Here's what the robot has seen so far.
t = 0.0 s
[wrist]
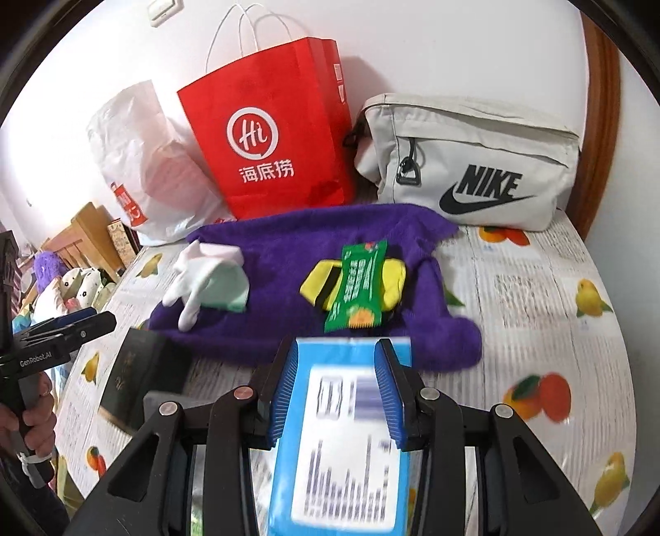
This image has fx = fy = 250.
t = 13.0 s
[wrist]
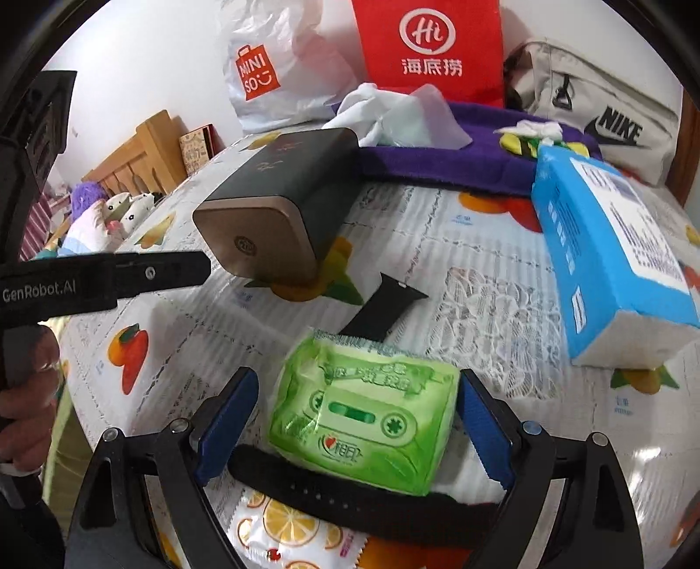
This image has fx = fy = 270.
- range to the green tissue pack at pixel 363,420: 9.0 cm
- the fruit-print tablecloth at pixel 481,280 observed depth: 15.4 cm
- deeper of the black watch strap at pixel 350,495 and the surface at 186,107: the surface at 186,107
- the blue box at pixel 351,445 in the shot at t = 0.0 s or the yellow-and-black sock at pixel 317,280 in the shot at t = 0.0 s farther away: the yellow-and-black sock
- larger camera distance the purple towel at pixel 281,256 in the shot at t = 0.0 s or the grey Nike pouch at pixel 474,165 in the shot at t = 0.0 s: the purple towel
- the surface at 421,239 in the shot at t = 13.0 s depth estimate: 18.4 cm
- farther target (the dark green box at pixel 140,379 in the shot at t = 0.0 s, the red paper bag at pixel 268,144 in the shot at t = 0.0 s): the red paper bag
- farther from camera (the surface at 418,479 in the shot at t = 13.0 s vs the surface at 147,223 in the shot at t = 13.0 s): the surface at 147,223 in the shot at t = 13.0 s
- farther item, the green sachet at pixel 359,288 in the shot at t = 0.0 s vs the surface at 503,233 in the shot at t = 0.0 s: the surface at 503,233 in the shot at t = 0.0 s
